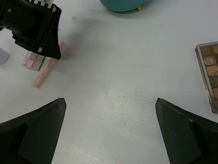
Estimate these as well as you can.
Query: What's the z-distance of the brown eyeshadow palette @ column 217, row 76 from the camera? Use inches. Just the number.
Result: 10.4
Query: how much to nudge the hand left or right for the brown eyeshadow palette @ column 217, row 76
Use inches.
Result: right: 7.5
